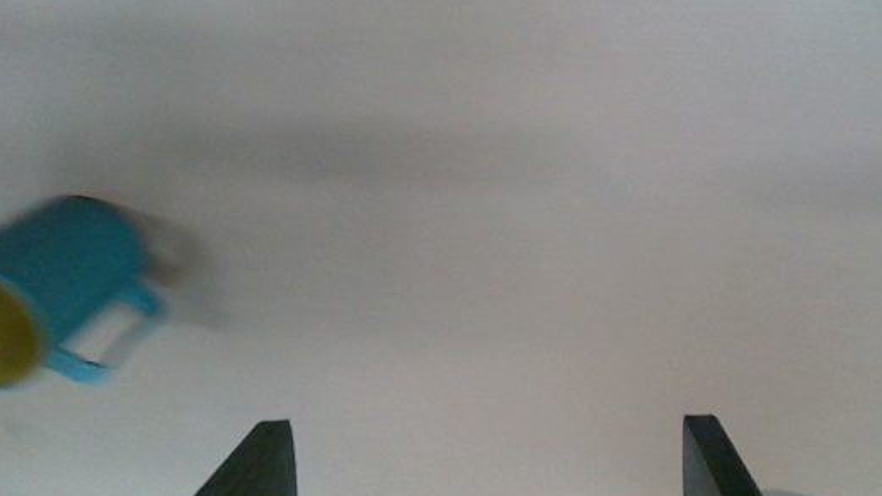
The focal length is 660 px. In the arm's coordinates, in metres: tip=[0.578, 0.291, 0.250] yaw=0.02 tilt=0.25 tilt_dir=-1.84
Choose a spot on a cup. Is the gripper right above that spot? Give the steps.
Cup: pixel (65, 258)
Spot straight below the gripper: (540, 143)
Offset right in the image ≈ -0.266 m
Offset up in the image ≈ -0.049 m
Image right, in the arm's axes = (cos(yaw), sin(yaw)) = (cos(0.02), sin(0.02)) = (1.000, 0.020)
Image up, in the arm's axes = (-sin(yaw), cos(yaw)) = (-0.020, 1.000)
Move = offset right × image right + offset up × image up = -0.266 × (1.000, 0.020) + (-0.049) × (-0.020, 1.000) = (-0.265, -0.054) m
Target = tip + move = (0.578, 0.291) + (-0.265, -0.054) = (0.313, 0.237) m
Length of the move = √((-0.265)² + (-0.054)²) = 0.270 m
Lined up (within 0.02 m)? 0.270 ≥ 0.02, so no
